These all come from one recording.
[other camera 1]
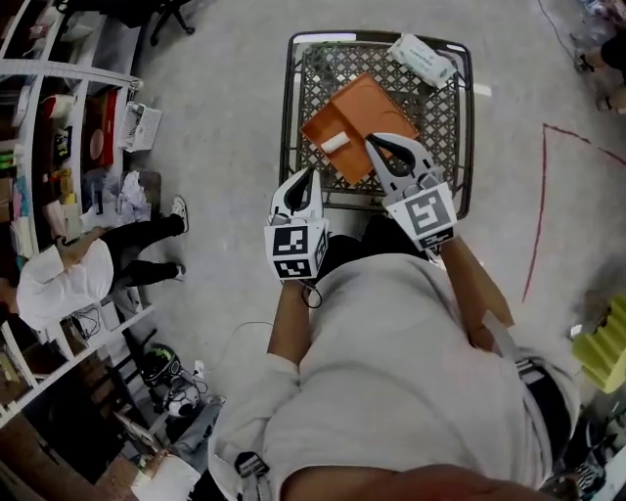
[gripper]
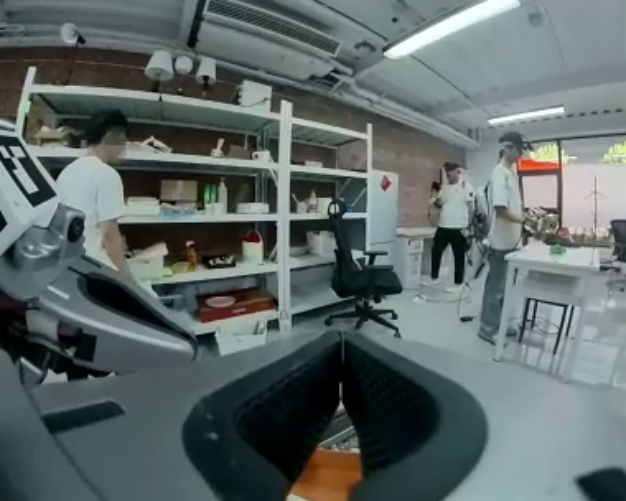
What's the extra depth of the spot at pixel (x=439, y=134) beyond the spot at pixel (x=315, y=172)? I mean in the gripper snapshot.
About 1.62 m further away.
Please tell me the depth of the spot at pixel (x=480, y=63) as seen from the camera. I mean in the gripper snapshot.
It's 2.02 m away.
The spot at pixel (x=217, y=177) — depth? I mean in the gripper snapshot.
Depth: 2.28 m.
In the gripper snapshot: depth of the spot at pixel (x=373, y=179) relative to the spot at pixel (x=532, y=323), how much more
0.81 m.
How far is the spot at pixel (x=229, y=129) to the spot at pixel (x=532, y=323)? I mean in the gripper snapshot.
Somewhere around 3.42 m.
